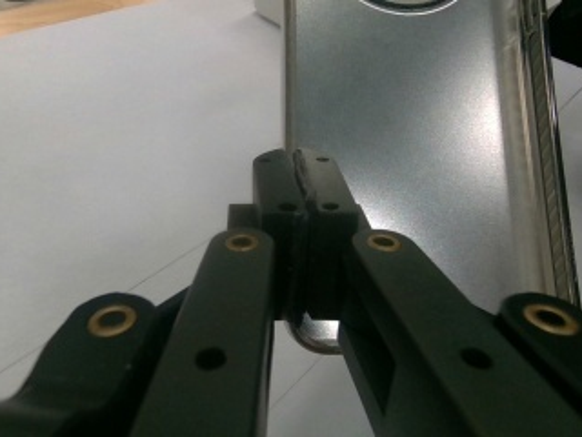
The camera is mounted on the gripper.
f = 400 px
How far is point column 86, row 82 from where the picture was taken (cm)? -> 31.5 cm
What is the distance between point column 39, row 161 and point column 193, row 150, measured point to point (cm)? -> 10.3 cm
Which is farther away in this picture, point column 479, row 22 or point column 220, row 93? -> point column 220, row 93
From this vantage point, how far off is point column 579, row 146 (cm)? -> 36.9 cm
Of point column 193, row 150 and point column 384, row 221, is the latter farther from the camera? Write 1 for yes and 0 for no. -> 0
Can you tell how far point column 39, row 161 is from the camera (cm)? -> 25.1 cm
